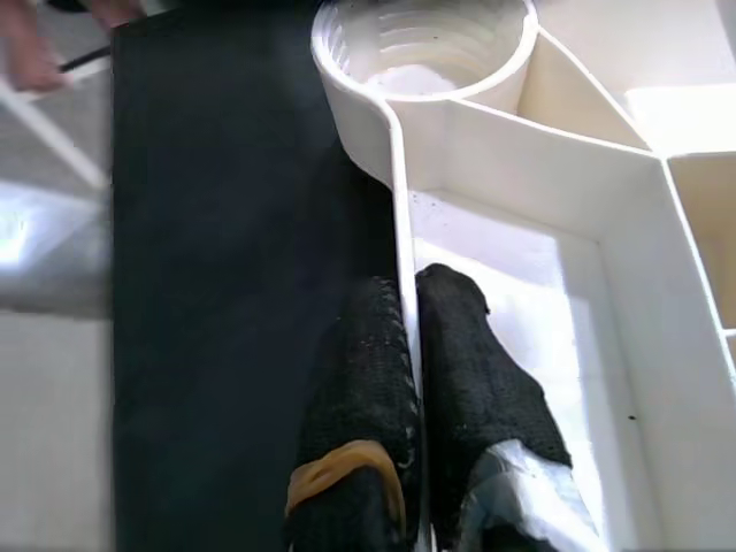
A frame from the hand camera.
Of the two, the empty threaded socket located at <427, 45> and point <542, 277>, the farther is the empty threaded socket located at <427, 45>.
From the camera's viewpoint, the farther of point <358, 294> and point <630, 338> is point <630, 338>.
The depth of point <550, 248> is 178 millimeters.
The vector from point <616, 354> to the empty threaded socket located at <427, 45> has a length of 163 millimeters.
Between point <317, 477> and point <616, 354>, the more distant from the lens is point <616, 354>.
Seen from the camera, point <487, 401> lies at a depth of 60 millimeters.
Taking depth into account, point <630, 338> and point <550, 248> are 43 millimeters apart.
